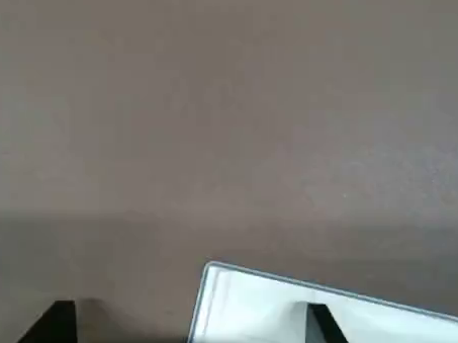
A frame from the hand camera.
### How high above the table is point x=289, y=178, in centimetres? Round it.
0cm

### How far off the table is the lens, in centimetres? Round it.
16cm

